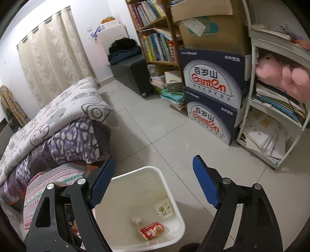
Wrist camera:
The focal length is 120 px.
What's the as-the-crow-flies distance from the small white wad seen at 137,220 to the white packet seen at 164,208? Answer in a sentence.
Between the small white wad seen at 137,220 and the white packet seen at 164,208, the distance is 0.134 m.
need distance the surface at 107,61 to the surface at 162,36
Reply in plain English.
Straight-line distance, the surface at 107,61 to the surface at 162,36: 1.562 m.
Tell me the distance from the viewpoint to the small white wad seen at 137,220. Answer in a sentence.
The estimated depth of the small white wad seen at 137,220 from the camera is 0.395 m.
